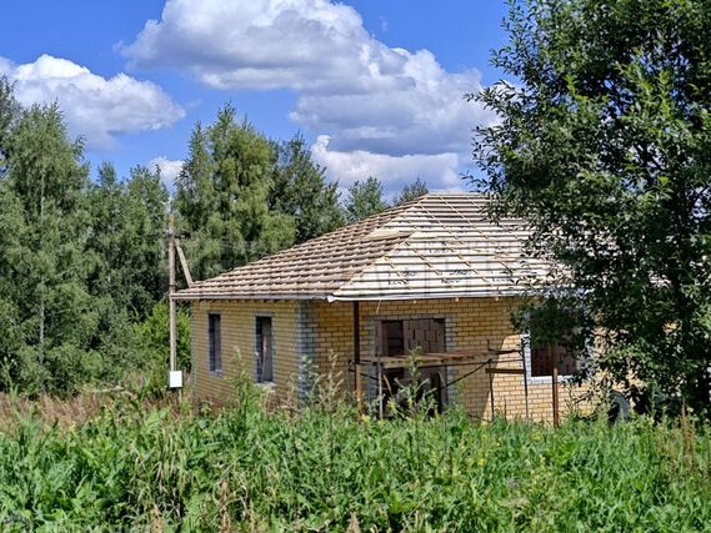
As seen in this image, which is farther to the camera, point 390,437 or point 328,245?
point 328,245

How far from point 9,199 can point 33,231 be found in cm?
116

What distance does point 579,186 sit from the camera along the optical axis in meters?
7.70

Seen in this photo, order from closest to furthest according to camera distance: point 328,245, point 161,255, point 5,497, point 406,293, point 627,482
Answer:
1. point 5,497
2. point 627,482
3. point 406,293
4. point 328,245
5. point 161,255

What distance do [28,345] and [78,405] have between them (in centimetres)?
2153

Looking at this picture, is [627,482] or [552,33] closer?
[627,482]

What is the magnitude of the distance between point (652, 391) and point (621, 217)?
1.69m

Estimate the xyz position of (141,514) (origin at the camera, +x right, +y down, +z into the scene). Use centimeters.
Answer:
(-90, 105, 380)

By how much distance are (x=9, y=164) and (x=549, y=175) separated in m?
27.1

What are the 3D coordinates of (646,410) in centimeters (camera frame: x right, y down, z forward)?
(263, 130, 806)

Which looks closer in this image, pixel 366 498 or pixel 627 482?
pixel 366 498

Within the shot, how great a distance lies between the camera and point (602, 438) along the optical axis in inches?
220

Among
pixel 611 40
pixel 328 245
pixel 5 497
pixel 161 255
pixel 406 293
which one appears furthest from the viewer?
pixel 161 255

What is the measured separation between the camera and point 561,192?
7900 millimetres

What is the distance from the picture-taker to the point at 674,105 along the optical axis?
7.65m

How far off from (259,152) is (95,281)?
869 centimetres

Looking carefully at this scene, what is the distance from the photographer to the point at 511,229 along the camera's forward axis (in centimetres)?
1721

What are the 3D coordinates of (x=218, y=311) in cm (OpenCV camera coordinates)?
(-325, 106, 2122)

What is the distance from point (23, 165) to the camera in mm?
27197

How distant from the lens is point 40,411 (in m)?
5.21

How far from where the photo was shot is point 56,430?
488 cm

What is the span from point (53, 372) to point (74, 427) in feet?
75.8

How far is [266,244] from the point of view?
36.2m
